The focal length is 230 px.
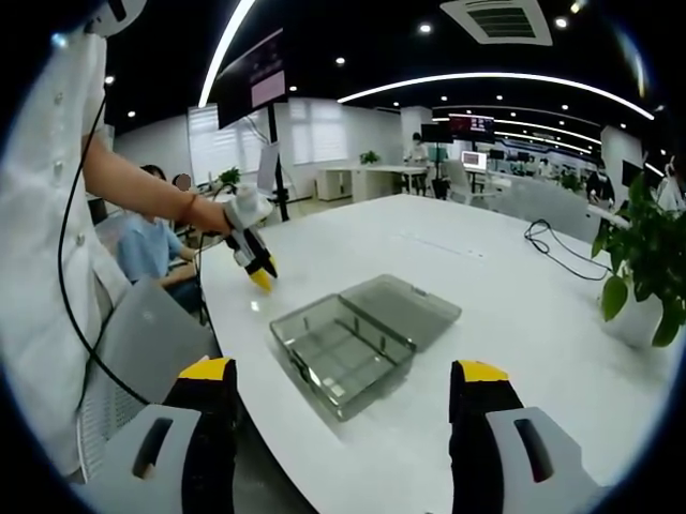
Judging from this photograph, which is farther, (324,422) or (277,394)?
(277,394)

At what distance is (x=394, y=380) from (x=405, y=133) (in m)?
6.668

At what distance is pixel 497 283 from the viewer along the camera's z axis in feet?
1.316

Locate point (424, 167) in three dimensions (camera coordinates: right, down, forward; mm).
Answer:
(1483, -1735, 3707)

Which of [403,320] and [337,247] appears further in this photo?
[337,247]

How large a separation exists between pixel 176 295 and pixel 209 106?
16.121 ft

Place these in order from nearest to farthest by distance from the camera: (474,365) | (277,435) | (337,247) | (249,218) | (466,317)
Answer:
(474,365) < (277,435) < (466,317) < (249,218) < (337,247)

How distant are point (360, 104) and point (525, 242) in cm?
637.0

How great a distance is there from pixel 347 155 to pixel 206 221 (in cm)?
588.1

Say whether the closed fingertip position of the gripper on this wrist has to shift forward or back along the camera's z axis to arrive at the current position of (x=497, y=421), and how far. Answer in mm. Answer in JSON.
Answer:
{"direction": "back", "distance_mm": 55}

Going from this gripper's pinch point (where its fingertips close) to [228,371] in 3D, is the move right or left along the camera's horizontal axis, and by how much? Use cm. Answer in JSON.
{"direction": "left", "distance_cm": 8.0}

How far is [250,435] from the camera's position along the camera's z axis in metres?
0.183

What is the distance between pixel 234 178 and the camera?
287.3 centimetres

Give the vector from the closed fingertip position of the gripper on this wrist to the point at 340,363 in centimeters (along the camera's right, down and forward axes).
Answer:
(-0.9, 7.1, 15.0)

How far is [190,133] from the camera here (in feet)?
11.235

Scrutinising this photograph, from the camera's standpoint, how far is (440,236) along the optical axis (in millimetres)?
664

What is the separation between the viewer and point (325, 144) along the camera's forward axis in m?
5.124

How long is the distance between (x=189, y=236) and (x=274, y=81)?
333.2cm

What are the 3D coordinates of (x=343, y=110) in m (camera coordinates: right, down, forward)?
(-0.007, -4.017, 5.048)

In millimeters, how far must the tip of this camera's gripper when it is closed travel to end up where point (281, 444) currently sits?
153

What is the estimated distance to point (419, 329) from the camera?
0.951 ft

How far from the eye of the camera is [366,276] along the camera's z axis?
473mm

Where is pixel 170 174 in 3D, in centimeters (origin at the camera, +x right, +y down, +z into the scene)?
(-361.3, -185.0, 345.8)

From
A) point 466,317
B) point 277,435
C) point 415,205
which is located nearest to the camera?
point 277,435

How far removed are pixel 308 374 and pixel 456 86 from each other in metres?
5.948

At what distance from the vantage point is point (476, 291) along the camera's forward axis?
15.28 inches

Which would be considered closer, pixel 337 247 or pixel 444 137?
pixel 337 247
